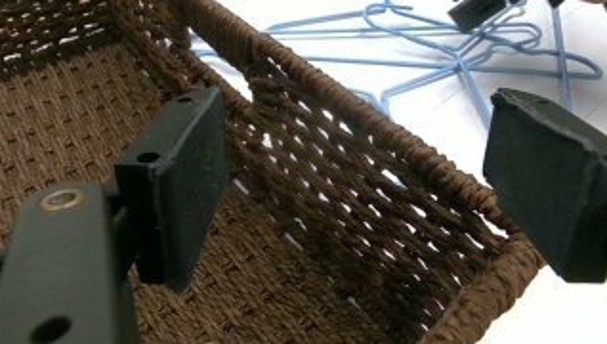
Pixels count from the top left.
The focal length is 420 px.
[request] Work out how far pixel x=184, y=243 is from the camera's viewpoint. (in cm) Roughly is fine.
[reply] 9 centimetres
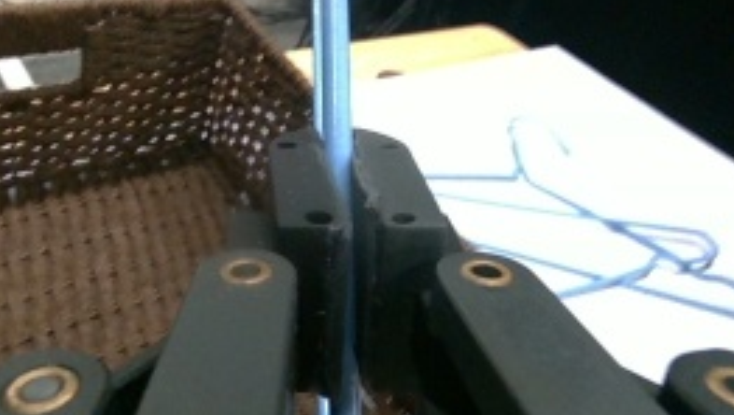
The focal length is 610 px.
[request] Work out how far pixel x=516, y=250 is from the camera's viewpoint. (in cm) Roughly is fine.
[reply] 46 centimetres
